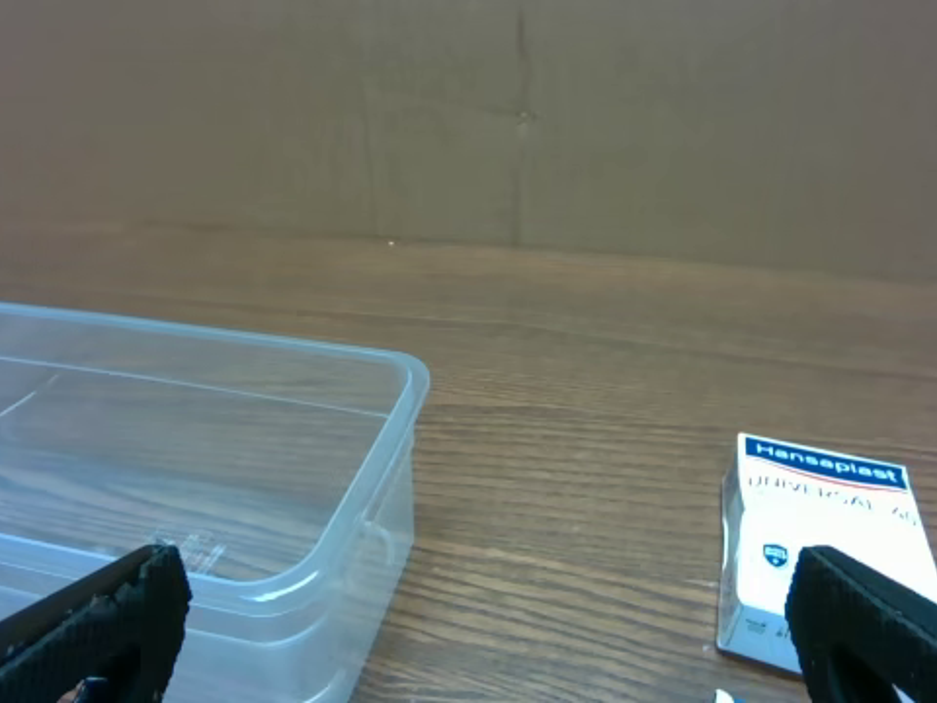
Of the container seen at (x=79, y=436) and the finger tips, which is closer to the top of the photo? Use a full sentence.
The container seen at (x=79, y=436) is closer to the top edge than the finger tips.

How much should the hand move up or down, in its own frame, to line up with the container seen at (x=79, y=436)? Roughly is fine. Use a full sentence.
The up/down move of the end effector in its own frame that lines it up with the container seen at (x=79, y=436) is 0.12 meters down.

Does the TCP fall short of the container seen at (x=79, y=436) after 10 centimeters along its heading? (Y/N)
Y

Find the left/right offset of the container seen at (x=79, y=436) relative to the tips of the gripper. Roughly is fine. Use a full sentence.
Measured sideways from the fingers, the position of the container seen at (x=79, y=436) is 0.23 meters to the left.

